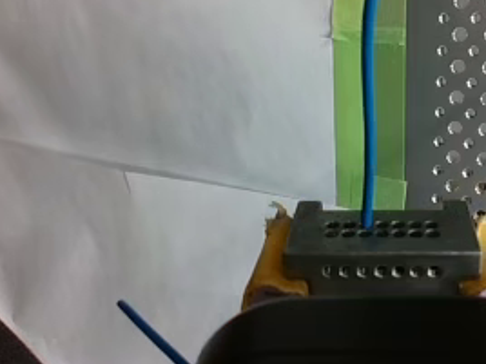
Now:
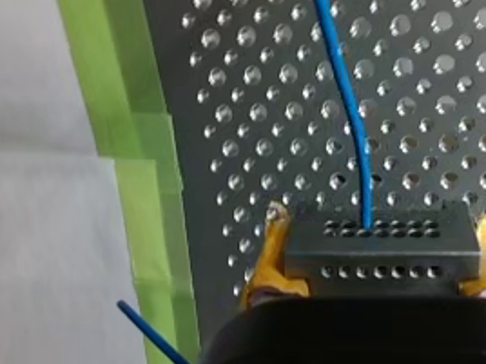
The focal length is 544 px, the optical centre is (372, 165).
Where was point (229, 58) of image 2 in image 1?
[466, 145]
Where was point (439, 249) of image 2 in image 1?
moved
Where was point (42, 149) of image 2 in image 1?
[289, 194]
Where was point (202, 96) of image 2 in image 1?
[436, 171]
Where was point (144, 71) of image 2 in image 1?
[392, 146]
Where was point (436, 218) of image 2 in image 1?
on the gripper
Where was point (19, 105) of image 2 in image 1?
[277, 159]
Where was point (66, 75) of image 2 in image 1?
[325, 141]
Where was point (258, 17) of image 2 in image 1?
out of view
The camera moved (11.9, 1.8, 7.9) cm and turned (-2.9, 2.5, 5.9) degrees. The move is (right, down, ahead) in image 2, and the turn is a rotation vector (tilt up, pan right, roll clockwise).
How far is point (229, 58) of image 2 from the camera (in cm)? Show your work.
In image 1: (466, 145)
Lens distortion: small
With the camera's turn undone = (466, 145) rotated by (2.9, -2.5, -5.9) degrees = (438, 109)
Shift in x = 438 - 229 = 209 px
Pixels from centre = 438 - 372 = 66 px
Depth = (focal length * move right - pixels from centre * move ahead) / shift = (544 * 11.9 - 66 * 7.9) / 209 = (6473.6 - 521.4) / 209 = 5952.2 / 209 = 28.5 cm
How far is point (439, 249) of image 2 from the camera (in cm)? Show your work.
In image 1: it moved, so can't triangulate
Depth: about 11.3 cm
